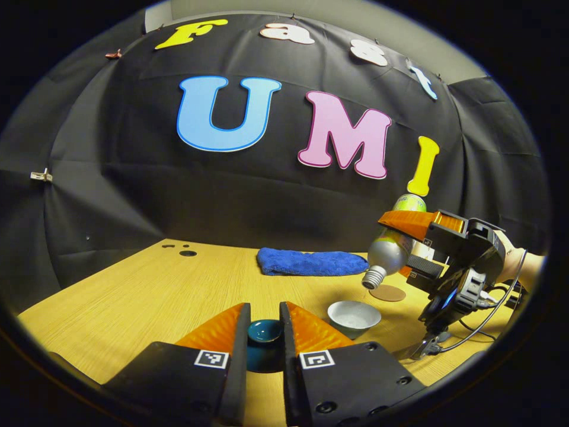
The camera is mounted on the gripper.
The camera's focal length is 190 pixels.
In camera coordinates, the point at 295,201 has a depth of 0.636 m.
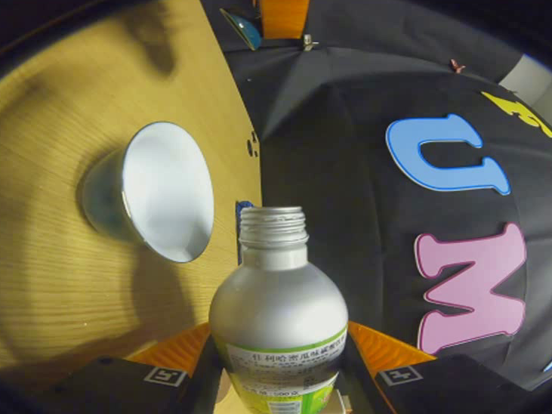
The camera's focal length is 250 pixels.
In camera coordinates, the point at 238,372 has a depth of 0.088 m.
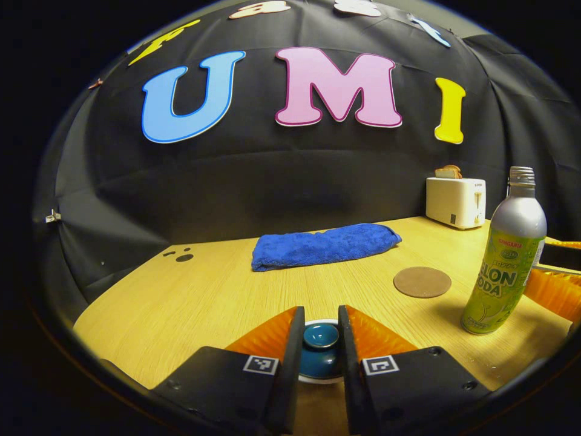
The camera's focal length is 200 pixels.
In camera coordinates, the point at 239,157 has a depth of 0.480 m.
